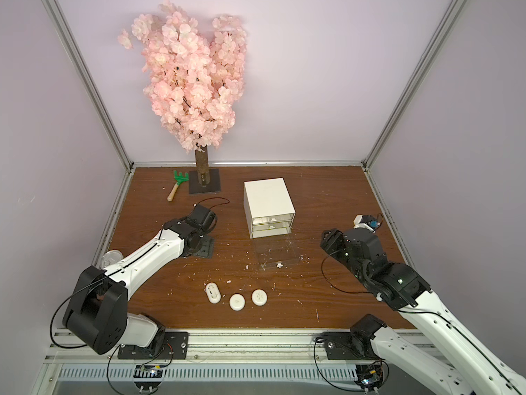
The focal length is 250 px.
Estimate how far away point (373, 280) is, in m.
0.51
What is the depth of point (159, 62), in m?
0.68
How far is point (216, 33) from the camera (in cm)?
74.9
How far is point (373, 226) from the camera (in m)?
0.64
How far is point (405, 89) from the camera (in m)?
0.95
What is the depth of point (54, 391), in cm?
69.5
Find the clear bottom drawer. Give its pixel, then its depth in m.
(271, 253), 0.939 m
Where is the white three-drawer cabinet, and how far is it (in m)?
(269, 208), 0.900 m
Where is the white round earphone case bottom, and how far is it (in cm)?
(237, 301), 81.5 cm
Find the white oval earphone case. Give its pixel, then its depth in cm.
(214, 293), 82.7 cm
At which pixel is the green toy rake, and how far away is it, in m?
(179, 178), 1.179 m
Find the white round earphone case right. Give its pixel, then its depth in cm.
(259, 295), 81.9 cm
